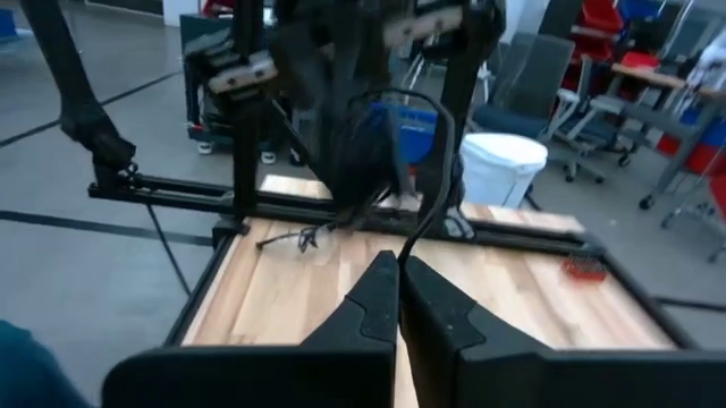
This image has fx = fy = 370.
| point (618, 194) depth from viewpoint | 11 feet |
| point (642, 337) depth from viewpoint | 2 feet |
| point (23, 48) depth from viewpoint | 12 feet |
